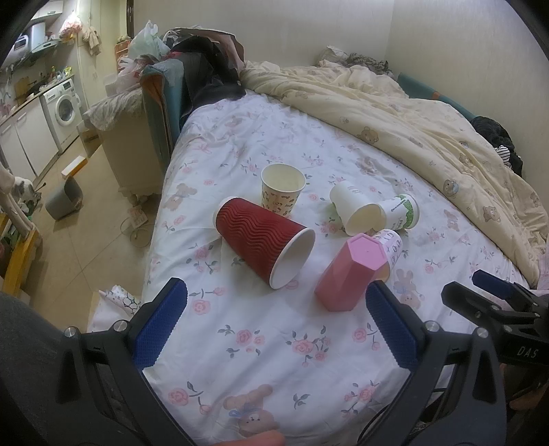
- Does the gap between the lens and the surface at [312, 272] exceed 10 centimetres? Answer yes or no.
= yes
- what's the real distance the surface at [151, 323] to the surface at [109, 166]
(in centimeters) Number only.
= 167
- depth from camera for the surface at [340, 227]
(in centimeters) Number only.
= 36
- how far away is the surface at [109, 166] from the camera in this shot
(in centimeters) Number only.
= 117
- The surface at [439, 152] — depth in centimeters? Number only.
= 52
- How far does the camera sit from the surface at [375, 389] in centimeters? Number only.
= 17
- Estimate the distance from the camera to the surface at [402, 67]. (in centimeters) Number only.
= 113
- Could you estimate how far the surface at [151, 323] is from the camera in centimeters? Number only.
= 7
